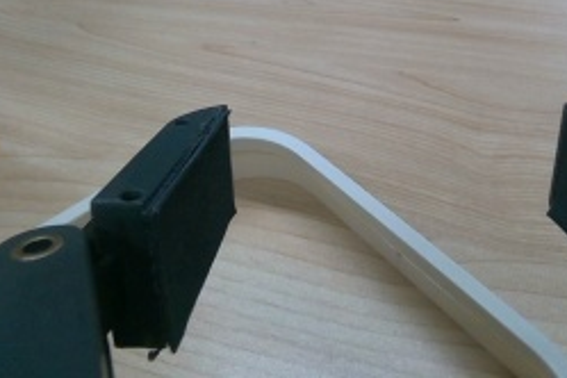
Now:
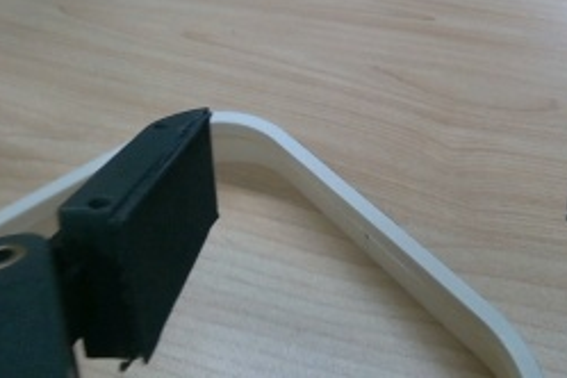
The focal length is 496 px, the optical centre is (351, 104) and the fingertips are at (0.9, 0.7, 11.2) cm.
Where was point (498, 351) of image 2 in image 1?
[544, 376]
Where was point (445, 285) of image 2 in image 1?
[482, 305]
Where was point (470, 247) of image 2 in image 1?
[509, 262]
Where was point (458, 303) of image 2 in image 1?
[498, 324]
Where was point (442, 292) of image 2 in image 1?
[481, 312]
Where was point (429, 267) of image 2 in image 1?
[464, 285]
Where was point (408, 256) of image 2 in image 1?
[442, 274]
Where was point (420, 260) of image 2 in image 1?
[454, 278]
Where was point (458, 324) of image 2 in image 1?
[501, 347]
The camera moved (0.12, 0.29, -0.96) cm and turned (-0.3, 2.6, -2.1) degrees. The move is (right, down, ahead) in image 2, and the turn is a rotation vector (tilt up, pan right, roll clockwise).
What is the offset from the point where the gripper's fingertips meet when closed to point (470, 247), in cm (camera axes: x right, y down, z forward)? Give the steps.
Match in image 1: (509, 262)
Lens distortion: small
Corrected for the turn = (509, 262) rotated by (0.3, -2.6, 2.1) degrees = (479, 262)
Shift in y = 262 − 247 = 15 px
Pixels from centre = 262 − 104 = 158 px
Depth = (focal length × move down − pixels from centre × move ahead) ÷ shift = (496 × 0.29 − 158 × (-0.96)) ÷ 15 = (143.84 − (-151.68)) ÷ 15 = 295.52 ÷ 15 = 19.7 cm
Right of the camera = (x − centre x) × depth ÷ focal length = (470 − 351) × 19.7 ÷ 496 = 4.7 cm
Down from the camera = (y − centre y) × depth ÷ focal length = (247 − 104) × 19.7 ÷ 496 = 5.7 cm
Offset = (right, down, depth) − fingertips = (4.7, 5.7, 19.7) − (0.9, 0.7, 11.2) = (3.8, 5.0, 8.5) cm
Between the fingers? no
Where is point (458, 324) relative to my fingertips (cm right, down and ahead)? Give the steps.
Match in image 1: (501, 347)
Lens distortion: small
Corrected for the turn = (501, 347) rotated by (0.3, -2.6, 2.1) degrees = (468, 346)
Shift in y = 346 − 324 = 22 px
Pixels from centre = 346 − 104 = 242 px
Depth = (focal length × move down − pixels from centre × move ahead) ÷ shift = (496 × 0.29 − 242 × (-0.96)) ÷ 22 = (143.84 − (-232.32)) ÷ 22 = 376.16 ÷ 22 = 17.1 cm
Right of the camera = (x − centre x) × depth ÷ focal length = (458 − 351) × 17.1 ÷ 496 = 3.7 cm
Down from the camera = (y − centre y) × depth ÷ focal length = (324 − 104) × 17.1 ÷ 496 = 7.6 cm
Offset = (right, down, depth) − fingertips = (3.7, 7.6, 17.1) − (0.9, 0.7, 11.2) = (2.8, 6.9, 5.9) cm
Between the fingers? no
